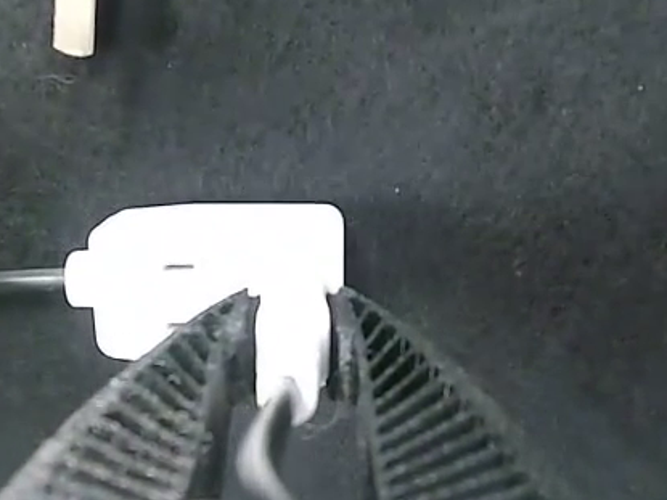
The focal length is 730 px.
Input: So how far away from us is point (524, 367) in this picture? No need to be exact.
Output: approx. 6 in
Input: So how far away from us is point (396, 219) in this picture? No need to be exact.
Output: approx. 6 in
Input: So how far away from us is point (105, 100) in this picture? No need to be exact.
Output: approx. 6 in
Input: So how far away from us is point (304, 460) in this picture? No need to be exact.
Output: approx. 6 in
